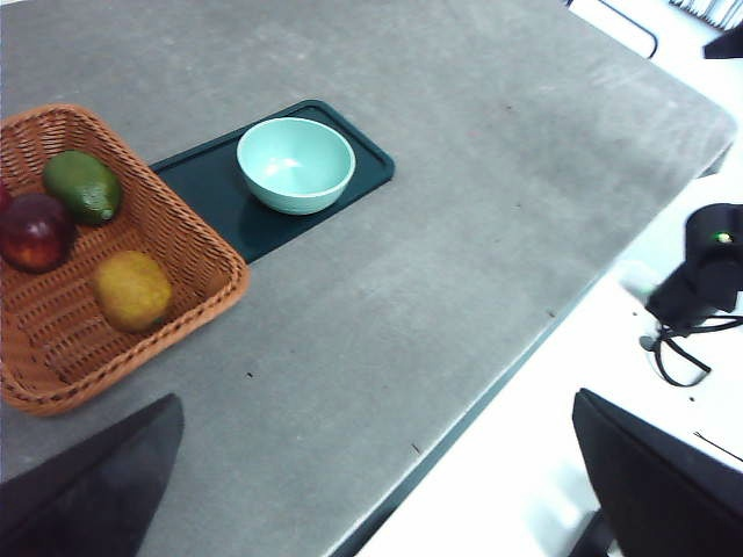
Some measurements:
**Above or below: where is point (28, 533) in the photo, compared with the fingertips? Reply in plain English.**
In the photo, point (28, 533) is below the fingertips.

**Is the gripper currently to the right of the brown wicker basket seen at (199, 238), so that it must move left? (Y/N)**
Y

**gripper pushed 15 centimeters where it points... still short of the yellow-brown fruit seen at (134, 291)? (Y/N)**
Y

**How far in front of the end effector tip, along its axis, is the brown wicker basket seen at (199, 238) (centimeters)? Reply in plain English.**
Roughly 34.1 centimeters.

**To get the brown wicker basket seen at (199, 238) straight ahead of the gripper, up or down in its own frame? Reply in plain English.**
It's down.

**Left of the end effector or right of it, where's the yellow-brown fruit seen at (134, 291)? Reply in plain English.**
I'd say left.

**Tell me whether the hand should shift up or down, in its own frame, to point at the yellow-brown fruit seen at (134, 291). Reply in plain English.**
It's down.

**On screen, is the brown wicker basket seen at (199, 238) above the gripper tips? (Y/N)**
Y.

